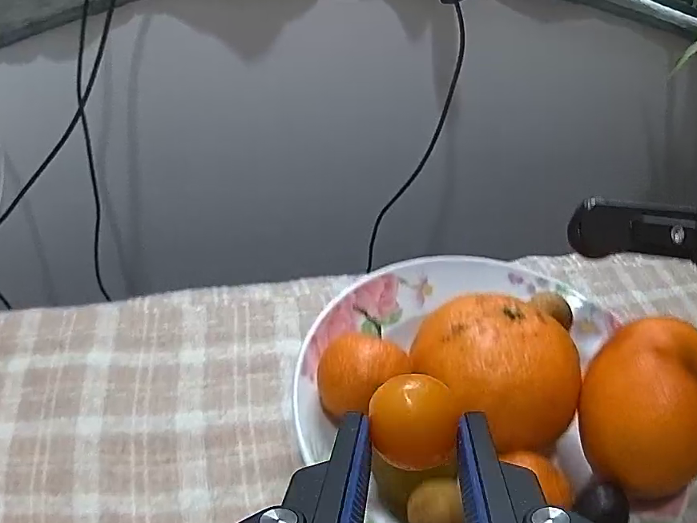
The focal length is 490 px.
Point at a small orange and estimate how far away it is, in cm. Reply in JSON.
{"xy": [412, 409], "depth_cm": 11.3}
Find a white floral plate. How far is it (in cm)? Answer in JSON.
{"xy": [394, 297], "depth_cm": 23.9}
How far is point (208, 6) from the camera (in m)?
0.275
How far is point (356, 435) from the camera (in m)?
0.108
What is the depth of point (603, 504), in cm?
16.0
